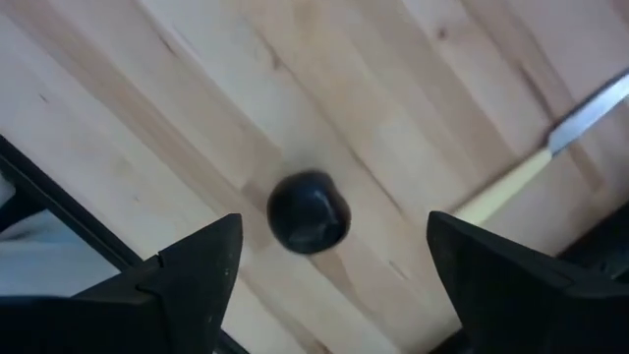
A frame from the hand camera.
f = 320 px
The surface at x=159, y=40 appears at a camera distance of 22.0 centimeters.
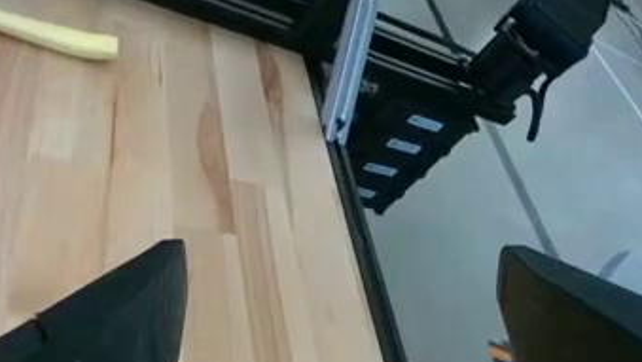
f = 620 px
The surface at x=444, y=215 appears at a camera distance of 212.9 centimeters.
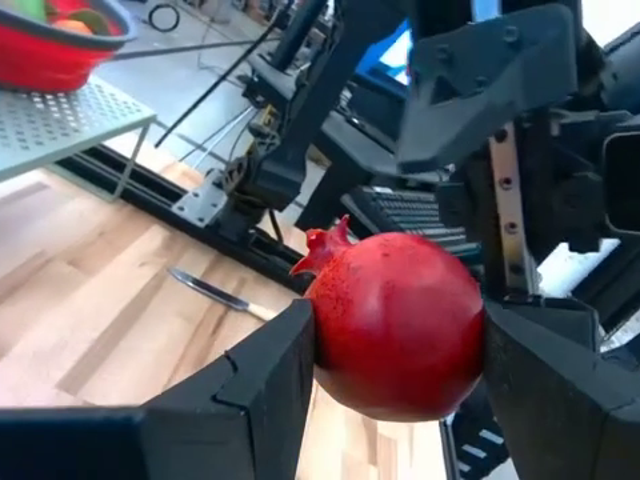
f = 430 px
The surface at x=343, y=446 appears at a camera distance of 45.0 centimeters.
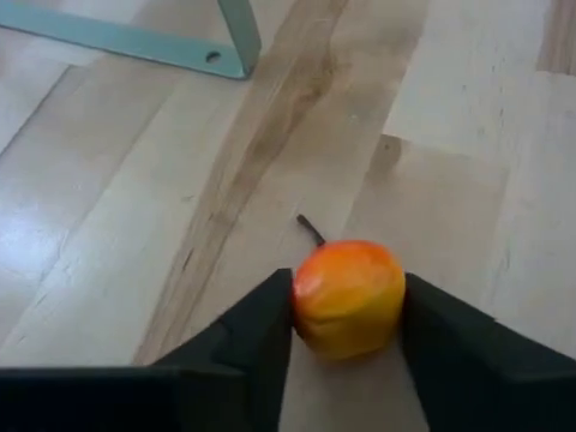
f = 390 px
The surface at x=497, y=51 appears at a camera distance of 14.0 centimeters.
